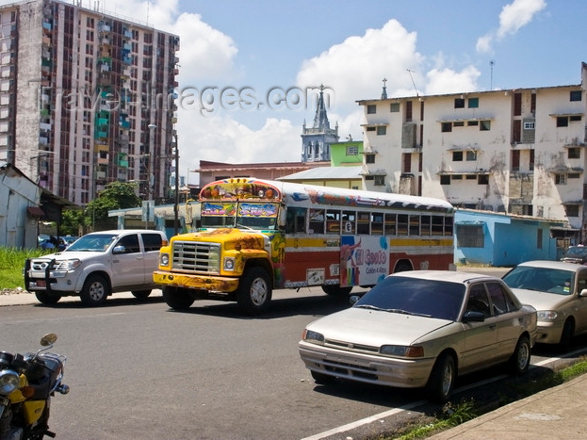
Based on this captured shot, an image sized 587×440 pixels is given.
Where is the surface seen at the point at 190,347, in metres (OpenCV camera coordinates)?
(-1.62, 2.01, 11.34)

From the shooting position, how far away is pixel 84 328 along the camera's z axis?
13101mm

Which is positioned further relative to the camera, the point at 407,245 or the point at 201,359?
the point at 407,245

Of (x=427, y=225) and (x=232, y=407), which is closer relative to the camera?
(x=232, y=407)

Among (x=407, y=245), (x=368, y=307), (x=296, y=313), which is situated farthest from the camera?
(x=407, y=245)

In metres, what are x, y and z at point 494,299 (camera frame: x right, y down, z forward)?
(2.73, 1.08, 9.72)

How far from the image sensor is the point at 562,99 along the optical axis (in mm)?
64606

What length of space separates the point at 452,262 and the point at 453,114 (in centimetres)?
5089

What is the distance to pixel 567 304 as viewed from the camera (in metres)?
12.3

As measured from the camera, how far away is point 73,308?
16886 mm

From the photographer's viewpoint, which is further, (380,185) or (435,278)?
(380,185)

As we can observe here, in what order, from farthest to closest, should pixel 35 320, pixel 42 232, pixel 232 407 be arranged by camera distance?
pixel 42 232, pixel 35 320, pixel 232 407

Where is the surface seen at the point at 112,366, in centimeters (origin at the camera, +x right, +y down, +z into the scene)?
(-241, 195, 960)

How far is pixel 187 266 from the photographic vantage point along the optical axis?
15643mm

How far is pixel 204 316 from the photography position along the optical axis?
15.6 metres

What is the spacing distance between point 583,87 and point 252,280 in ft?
184

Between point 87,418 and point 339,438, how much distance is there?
96.7 inches

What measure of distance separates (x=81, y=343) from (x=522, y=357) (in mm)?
6700

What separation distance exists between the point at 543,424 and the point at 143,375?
15.9 feet

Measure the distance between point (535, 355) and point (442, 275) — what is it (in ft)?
11.7

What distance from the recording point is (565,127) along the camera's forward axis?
64292mm

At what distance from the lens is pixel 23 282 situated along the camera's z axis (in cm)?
2152

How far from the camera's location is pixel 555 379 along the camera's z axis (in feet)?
31.8
